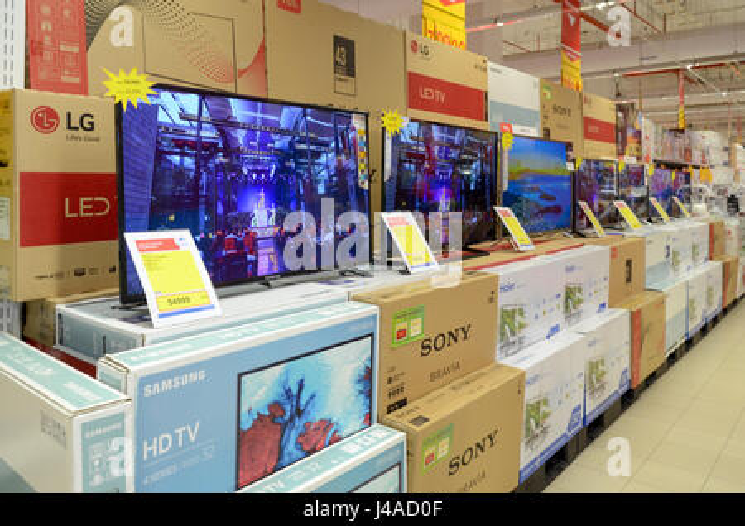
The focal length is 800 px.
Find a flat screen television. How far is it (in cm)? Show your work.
Pixel: (240, 179)
Edges: (121, 176), (366, 186)
Apparent span = √((366 − 121)² + (186 − 176)²) = 245 px
Real span ≈ 74.9 cm
Distance from the camera = focal length × real span / apparent span = 800 × 74.9 / 245 = 244.6 cm
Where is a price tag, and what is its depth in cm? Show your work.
Pixel: (173, 277)
Edges: (146, 232), (197, 318)
Apparent span = √((197 − 146)² + (318 − 232)²) = 100 px
Real span ≈ 27.1 cm
Distance from the camera = focal length × real span / apparent span = 800 × 27.1 / 100 = 216.8 cm
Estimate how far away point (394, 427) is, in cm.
246.7
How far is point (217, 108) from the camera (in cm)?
237.1
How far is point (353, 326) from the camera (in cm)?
233.7
